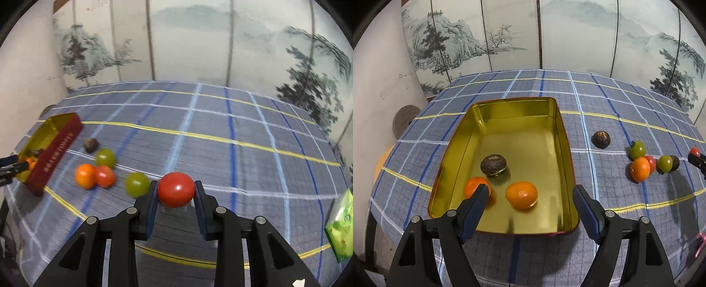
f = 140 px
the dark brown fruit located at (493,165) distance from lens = 0.187 metres
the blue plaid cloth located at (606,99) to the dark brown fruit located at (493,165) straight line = 0.372 metres
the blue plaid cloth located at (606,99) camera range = 0.346 metres
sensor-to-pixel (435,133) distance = 0.288 metres
